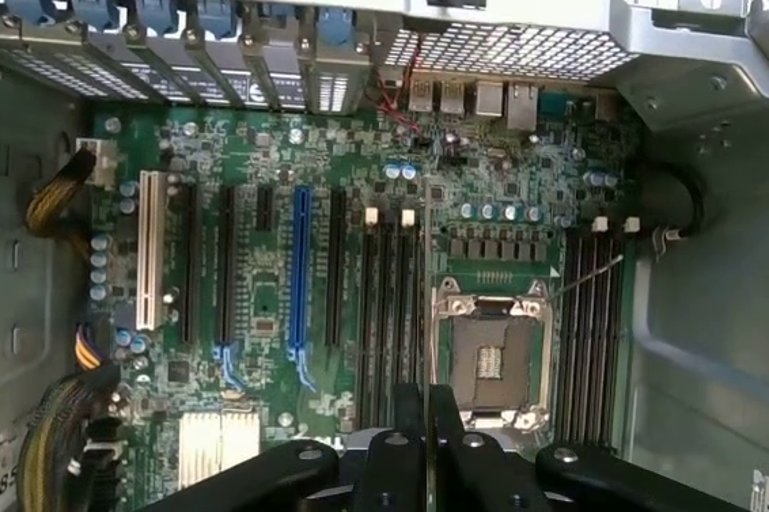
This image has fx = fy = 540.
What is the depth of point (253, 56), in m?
0.197
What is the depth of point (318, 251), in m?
0.310
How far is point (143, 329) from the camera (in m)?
0.289
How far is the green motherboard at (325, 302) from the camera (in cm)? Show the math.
True size ≈ 27.0 cm
Opposite edges: (90, 310), (553, 295)
Size in pixels = √((553 − 90)² + (310 − 295)²) = 463 px
Distance = focal length × true size ÷ size in pixels = 540 × 27.0 ÷ 463 = 31.5 cm
